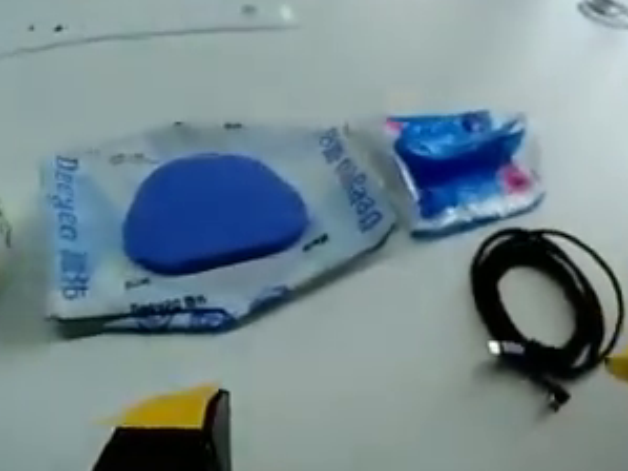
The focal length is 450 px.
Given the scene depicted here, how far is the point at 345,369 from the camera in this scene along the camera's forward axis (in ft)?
0.753

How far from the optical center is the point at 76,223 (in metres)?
0.224

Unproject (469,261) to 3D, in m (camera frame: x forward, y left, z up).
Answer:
(0.284, -0.103, -0.018)

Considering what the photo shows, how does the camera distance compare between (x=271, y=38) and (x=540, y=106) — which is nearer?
(x=271, y=38)

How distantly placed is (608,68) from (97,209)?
70.5 centimetres

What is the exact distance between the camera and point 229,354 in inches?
8.79

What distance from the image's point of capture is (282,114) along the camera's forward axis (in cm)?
32.9

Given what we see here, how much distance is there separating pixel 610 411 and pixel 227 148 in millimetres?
305

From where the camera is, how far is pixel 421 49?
42.9 cm

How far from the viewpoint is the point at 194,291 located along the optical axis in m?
0.230

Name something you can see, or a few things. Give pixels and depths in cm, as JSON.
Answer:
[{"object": "blue pouch", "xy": [215, 219], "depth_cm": 25.1}]

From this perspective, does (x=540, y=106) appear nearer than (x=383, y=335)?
No

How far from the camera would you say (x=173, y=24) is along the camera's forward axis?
0.373m

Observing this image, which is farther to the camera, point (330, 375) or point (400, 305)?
point (400, 305)

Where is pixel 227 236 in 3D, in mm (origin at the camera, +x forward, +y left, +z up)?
(247, 48, -1)

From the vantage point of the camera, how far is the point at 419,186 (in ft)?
0.976

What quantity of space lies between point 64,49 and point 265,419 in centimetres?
34.0

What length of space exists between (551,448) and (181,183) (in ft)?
0.876
